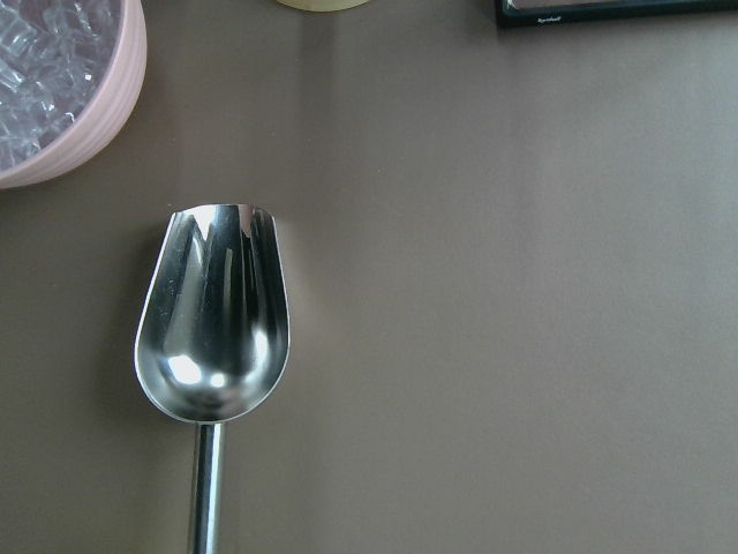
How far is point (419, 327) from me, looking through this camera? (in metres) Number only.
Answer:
0.368
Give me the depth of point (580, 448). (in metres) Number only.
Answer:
0.360
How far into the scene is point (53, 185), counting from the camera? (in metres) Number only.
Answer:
0.382
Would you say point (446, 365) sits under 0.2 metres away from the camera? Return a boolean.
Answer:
False
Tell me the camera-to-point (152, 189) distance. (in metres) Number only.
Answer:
0.379
